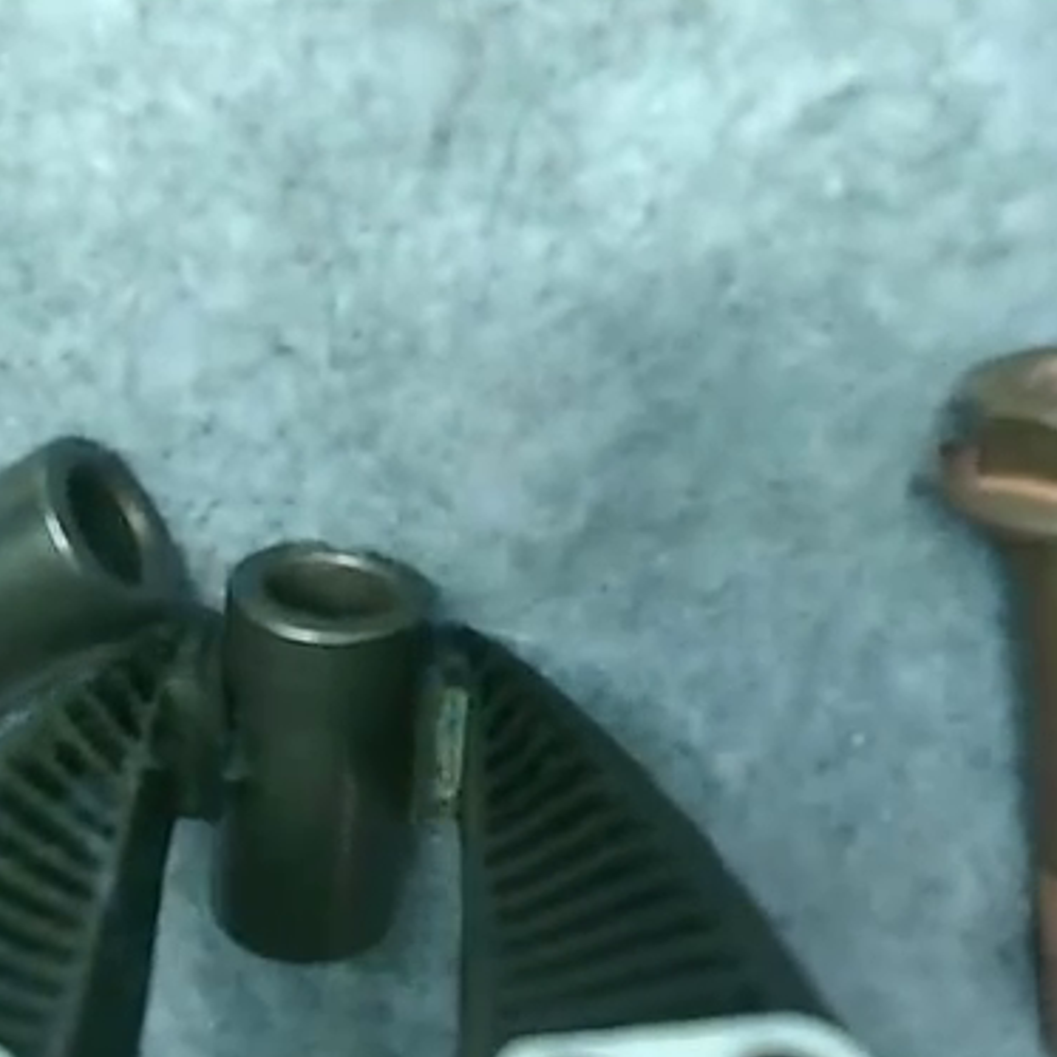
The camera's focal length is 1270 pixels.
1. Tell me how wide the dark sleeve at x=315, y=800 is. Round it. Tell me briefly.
Edge to edge, the dark sleeve at x=315, y=800 spans 2cm.
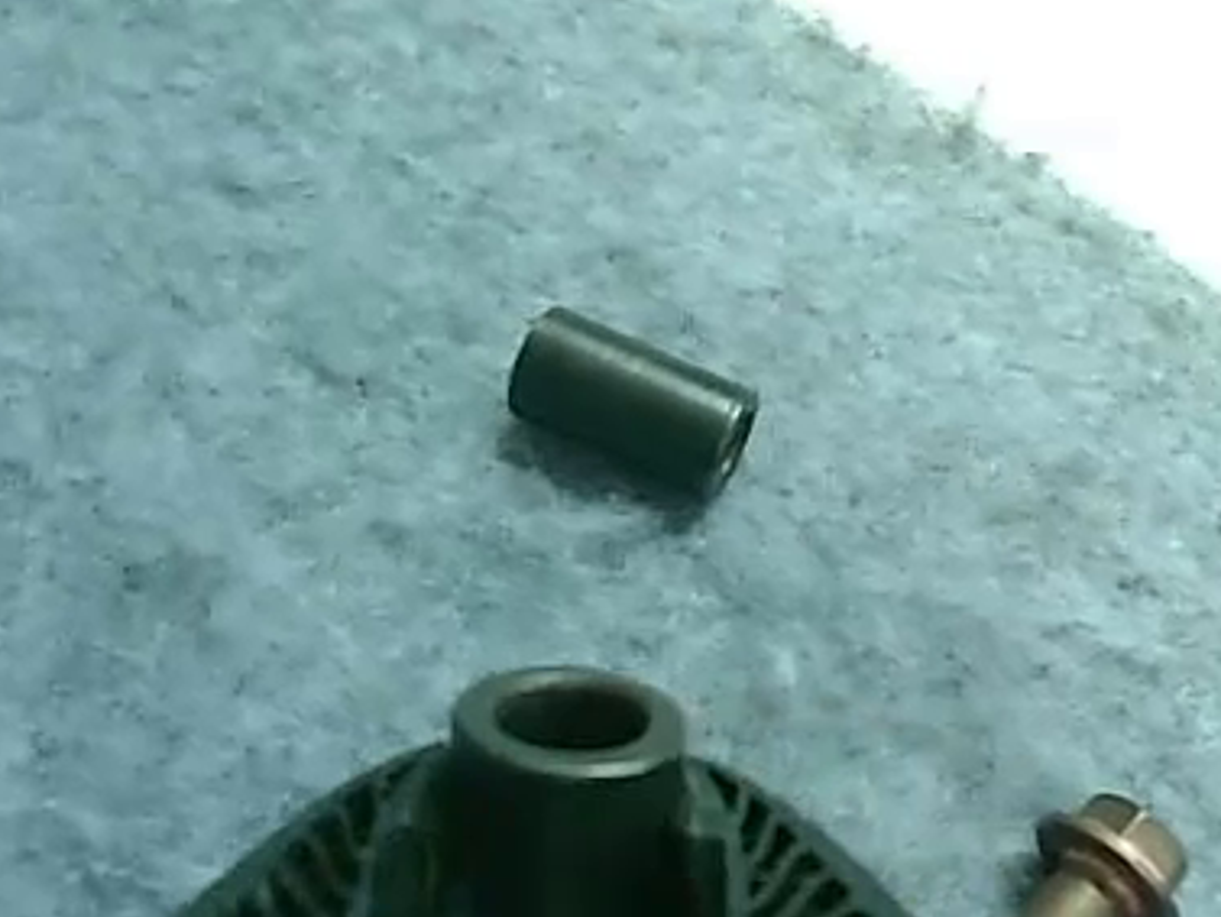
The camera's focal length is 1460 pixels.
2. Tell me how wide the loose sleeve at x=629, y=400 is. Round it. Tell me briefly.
Edge to edge, the loose sleeve at x=629, y=400 spans 2cm.
